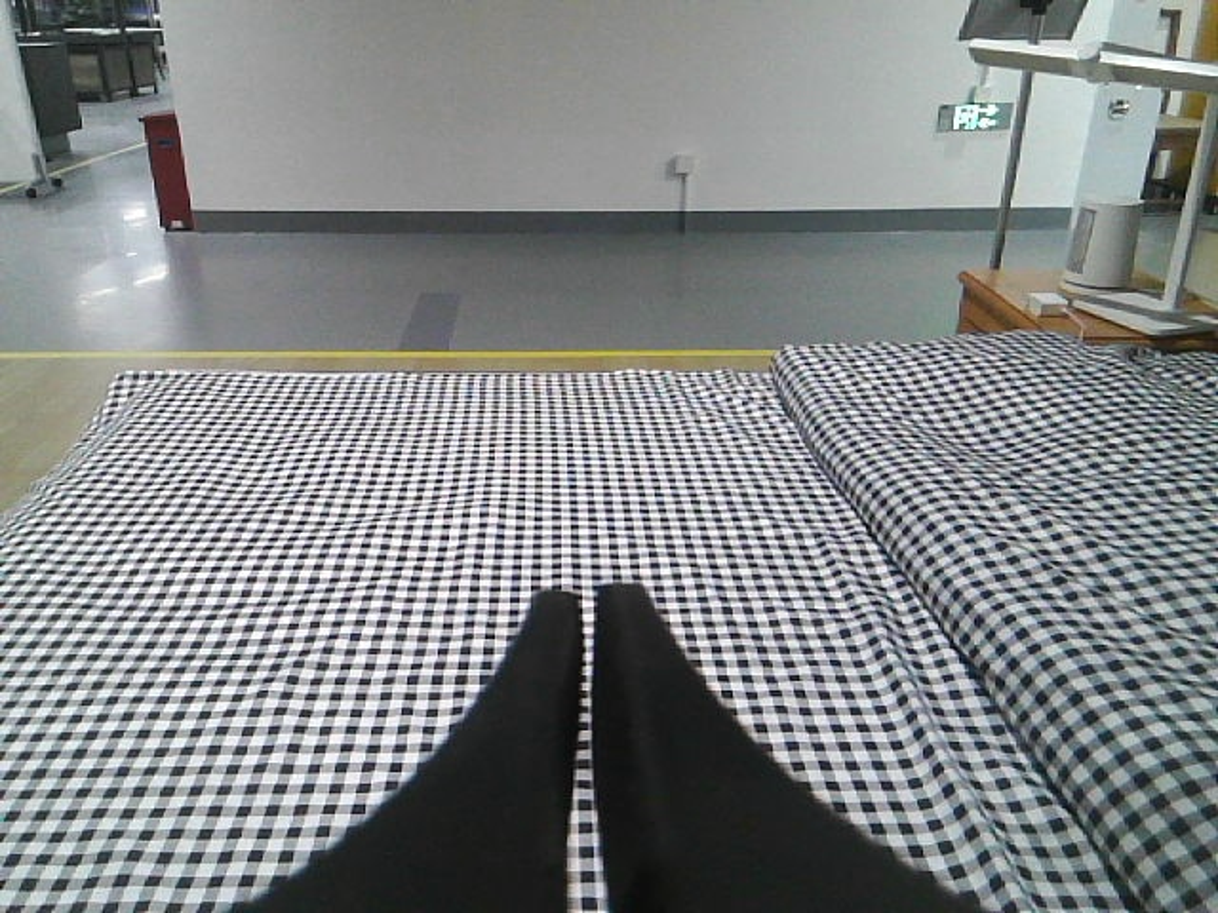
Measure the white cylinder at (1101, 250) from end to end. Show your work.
Physical size ~ 17.1 cm
Edges: (1096, 288), (1109, 202)
Size in pixels = sqrt((1109 - 1096)**2 + (288 - 202)**2) = 87 px
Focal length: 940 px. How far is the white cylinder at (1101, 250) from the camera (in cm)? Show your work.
Depth = focal length * physical size / size in pixels = 940 * 17.1 / 87 = 184.8 cm
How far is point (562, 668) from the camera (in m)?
0.09
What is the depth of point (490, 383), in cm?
148.2
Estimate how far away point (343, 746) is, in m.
0.74
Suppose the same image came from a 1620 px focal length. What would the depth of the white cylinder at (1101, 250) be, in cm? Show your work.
Depth = focal length * physical size / size in pixels = 1620 * 17.1 / 87 = 318.4 cm
